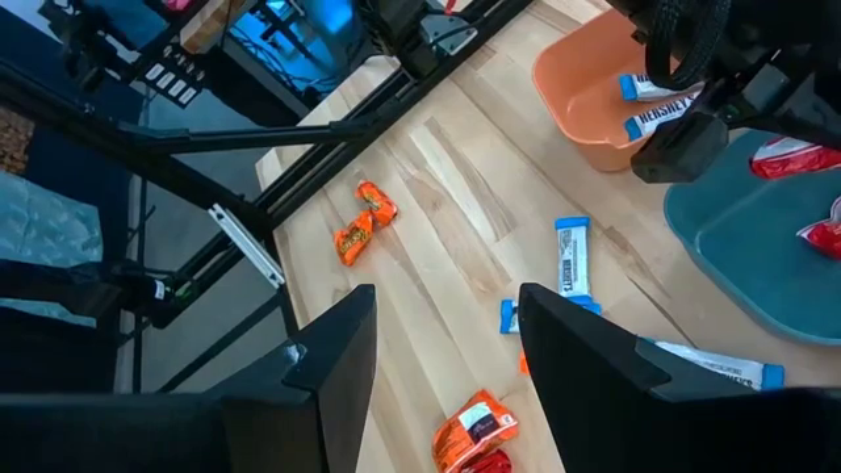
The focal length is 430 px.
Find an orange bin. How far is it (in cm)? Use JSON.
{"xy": [580, 66], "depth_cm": 46.5}
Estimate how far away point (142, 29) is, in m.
1.413
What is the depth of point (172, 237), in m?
2.645
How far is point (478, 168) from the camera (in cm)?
53.2
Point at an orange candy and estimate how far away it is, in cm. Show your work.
Position in the image: (351, 238)
Endpoints: (338, 254), (372, 219)
Apparent span = √((372 − 338)² + (254 − 219)²) = 49 px
Real span ≈ 6.6 cm
Depth = focal length × real span / apparent span = 430 × 6.6 / 49 = 57.9 cm
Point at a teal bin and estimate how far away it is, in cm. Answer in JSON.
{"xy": [737, 214], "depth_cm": 35.9}
